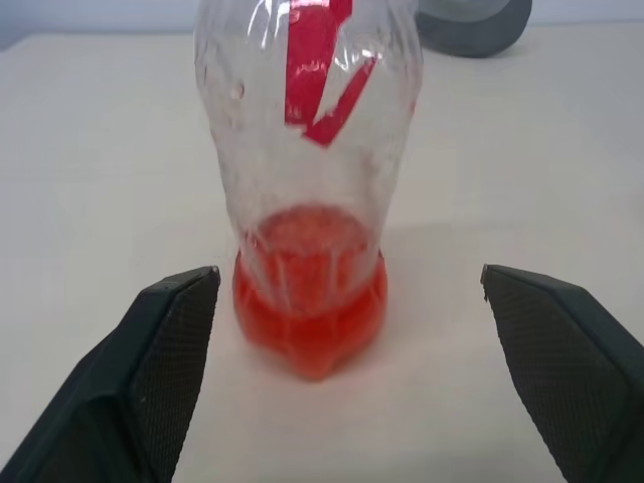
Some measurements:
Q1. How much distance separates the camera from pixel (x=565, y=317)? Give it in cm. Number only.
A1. 7.1

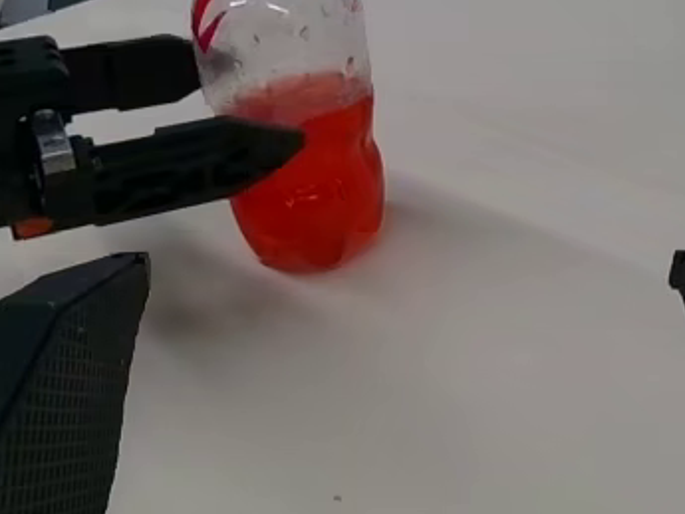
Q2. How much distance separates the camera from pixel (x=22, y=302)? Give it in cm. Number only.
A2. 7.9

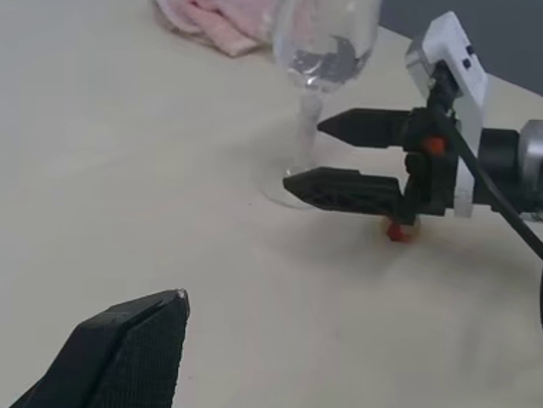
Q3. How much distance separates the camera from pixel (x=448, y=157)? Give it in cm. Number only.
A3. 32.8

